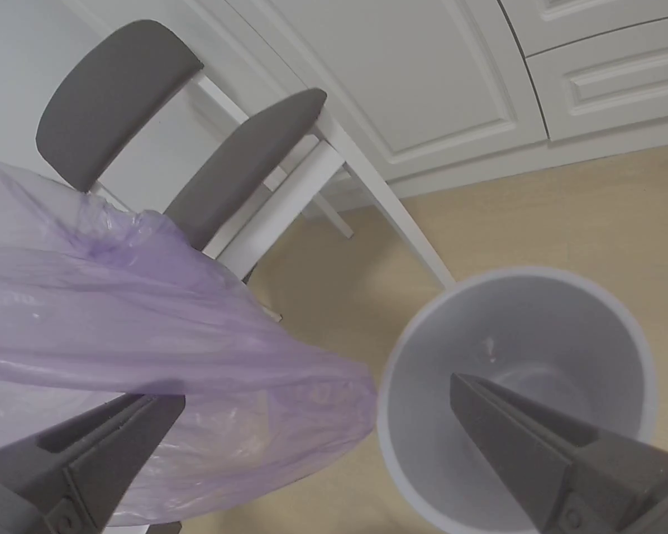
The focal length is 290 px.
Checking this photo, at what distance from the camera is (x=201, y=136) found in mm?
931

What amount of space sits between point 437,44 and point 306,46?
9.66 inches

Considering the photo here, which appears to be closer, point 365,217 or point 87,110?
point 87,110

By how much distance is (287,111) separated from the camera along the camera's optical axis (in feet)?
0.98

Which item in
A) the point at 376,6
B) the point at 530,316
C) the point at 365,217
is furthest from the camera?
the point at 365,217

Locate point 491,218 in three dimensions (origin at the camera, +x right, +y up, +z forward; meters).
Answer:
(0.337, 0.097, 0.574)

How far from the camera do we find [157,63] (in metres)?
0.44

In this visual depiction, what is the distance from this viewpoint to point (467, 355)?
13.57 inches

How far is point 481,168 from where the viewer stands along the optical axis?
59.8cm

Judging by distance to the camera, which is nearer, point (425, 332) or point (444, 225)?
point (425, 332)

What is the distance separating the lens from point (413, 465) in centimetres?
23.1

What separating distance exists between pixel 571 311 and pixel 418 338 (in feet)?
0.49

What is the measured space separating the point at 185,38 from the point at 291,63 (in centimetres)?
27.8

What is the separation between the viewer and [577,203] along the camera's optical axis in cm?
45.4

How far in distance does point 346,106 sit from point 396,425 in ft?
1.91

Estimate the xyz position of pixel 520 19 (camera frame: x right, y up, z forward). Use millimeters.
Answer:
(293, 362, 302)

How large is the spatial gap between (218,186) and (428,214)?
0.54 metres

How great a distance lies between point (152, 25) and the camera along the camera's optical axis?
15.99 inches

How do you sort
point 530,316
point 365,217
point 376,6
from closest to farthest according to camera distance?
point 530,316 < point 376,6 < point 365,217

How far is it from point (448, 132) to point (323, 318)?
0.52m

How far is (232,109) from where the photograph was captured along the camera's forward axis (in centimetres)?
55.7

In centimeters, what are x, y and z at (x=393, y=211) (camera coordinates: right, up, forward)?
(8.8, 8.0, 41.4)

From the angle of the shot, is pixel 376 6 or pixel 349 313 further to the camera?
pixel 349 313
